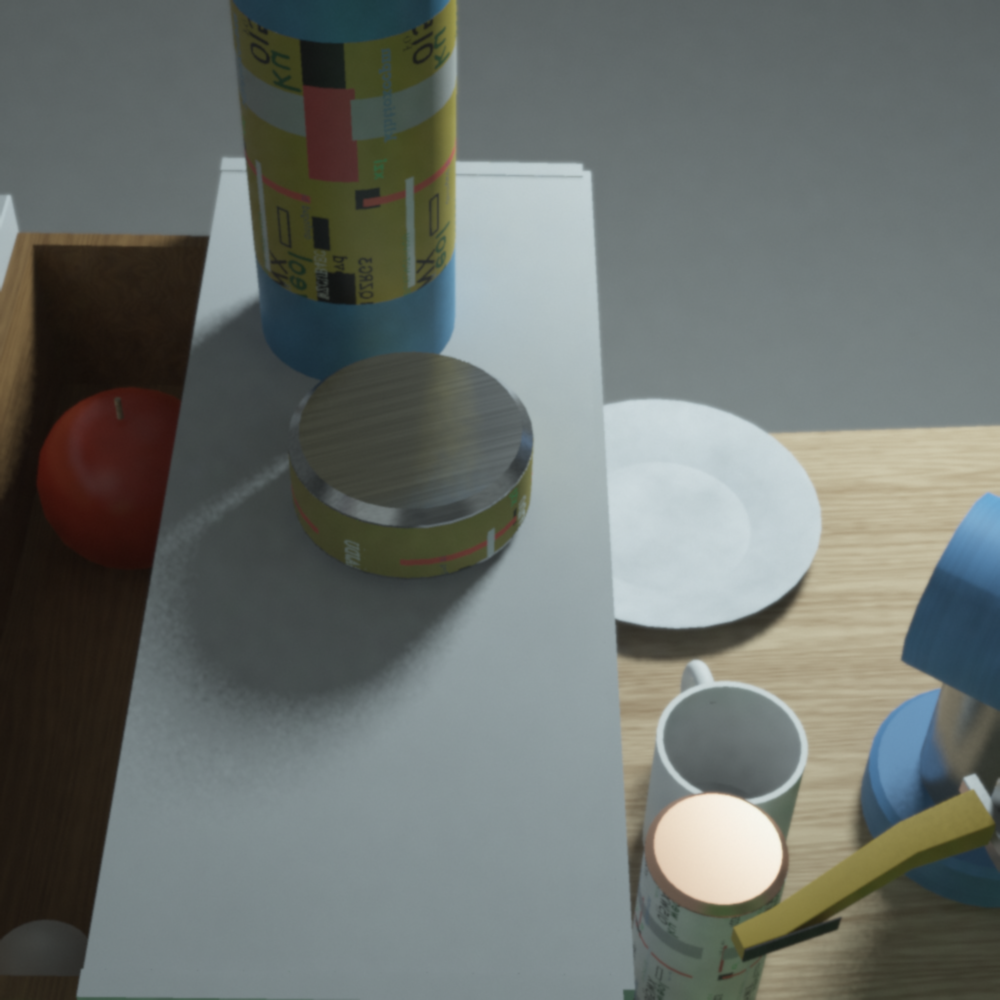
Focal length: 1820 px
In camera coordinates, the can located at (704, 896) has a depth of 814 mm.
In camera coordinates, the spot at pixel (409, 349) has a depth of 688 mm.
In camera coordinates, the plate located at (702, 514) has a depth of 1133 mm.
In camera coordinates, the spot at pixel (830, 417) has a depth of 2102 mm.
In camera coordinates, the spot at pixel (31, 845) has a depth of 683 mm.
